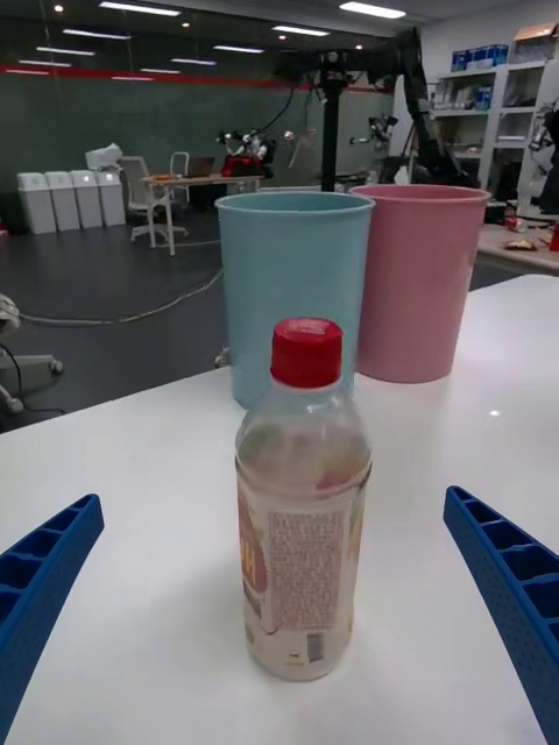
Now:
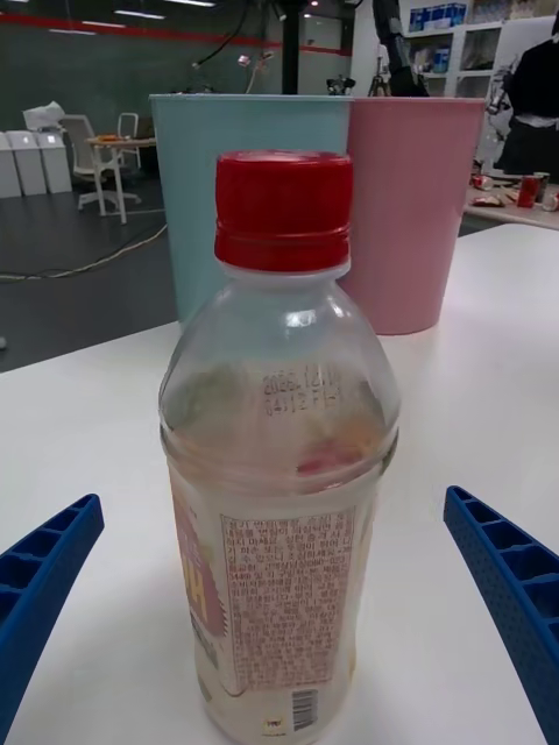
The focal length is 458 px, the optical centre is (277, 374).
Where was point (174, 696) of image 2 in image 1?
[228, 642]
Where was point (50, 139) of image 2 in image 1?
[108, 177]
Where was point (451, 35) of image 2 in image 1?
[493, 74]
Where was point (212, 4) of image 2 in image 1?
[261, 50]
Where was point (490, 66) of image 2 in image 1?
[533, 103]
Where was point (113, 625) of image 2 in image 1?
[185, 595]
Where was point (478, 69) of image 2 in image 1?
[520, 105]
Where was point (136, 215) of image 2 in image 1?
[184, 248]
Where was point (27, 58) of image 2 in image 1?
[92, 106]
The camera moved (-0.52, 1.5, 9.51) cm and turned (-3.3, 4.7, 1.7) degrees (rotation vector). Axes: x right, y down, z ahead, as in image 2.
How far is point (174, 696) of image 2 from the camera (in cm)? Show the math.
In image 1: (228, 642)
Lens distortion: small
With the camera's turn undone = (228, 642) rotated by (3.3, -4.7, -1.7) degrees = (199, 612)
Disparity in y = 612 - 696 = -84 px
Pixels from centre = 612 - 374 = 238 px
Depth = (focal length * move down - pixels from centre * move ahead) / disparity = (458 * 1.5 - 238 * 9.51) / (-84) = (687 - 2263.38) / (-84) = -1576.38 / (-84) = 18.8 cm
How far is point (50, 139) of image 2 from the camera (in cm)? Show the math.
In image 1: (108, 177)
Lens distortion: small
With the camera's turn undone = (108, 177) rotated by (3.3, -4.7, -1.7) degrees = (52, 143)
Disparity in y = 143 - 139 = 4 px, too small to triangulate
Estimated depth ≈ 541.4 cm
